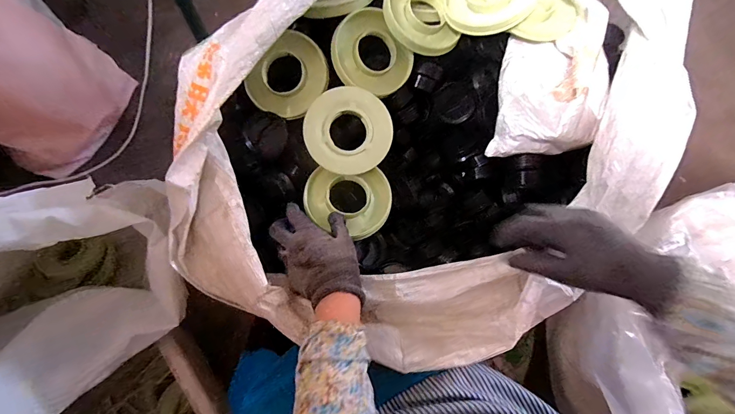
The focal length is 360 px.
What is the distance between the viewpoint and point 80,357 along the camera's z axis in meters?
0.50

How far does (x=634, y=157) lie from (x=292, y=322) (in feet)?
1.53

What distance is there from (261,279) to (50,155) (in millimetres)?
964

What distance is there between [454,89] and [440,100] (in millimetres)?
28

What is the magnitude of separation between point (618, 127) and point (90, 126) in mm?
1177

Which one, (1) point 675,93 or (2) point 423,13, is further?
(2) point 423,13

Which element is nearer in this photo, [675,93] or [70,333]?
[675,93]

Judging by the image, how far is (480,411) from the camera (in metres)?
0.43

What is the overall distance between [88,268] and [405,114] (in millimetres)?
808

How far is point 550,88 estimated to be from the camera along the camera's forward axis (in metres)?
0.55

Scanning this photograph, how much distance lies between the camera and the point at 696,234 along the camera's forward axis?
0.55 meters

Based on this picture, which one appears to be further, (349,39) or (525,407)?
(349,39)

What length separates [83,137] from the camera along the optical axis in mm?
965

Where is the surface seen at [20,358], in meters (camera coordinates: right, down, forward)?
(-0.465, 0.203, 0.478)

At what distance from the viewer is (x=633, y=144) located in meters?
0.44

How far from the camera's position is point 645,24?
1.593 feet

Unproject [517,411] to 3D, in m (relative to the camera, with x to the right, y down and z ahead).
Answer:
(0.178, 0.242, 0.424)

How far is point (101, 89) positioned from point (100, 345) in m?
0.75

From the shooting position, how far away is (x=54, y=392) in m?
0.48

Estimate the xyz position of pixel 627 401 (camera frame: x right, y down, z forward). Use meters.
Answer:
(0.352, 0.262, 0.482)

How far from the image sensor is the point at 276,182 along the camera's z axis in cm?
53.4

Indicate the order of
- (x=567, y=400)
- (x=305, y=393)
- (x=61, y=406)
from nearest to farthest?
1. (x=305, y=393)
2. (x=61, y=406)
3. (x=567, y=400)

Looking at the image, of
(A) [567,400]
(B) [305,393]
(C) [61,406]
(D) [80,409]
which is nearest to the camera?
(B) [305,393]
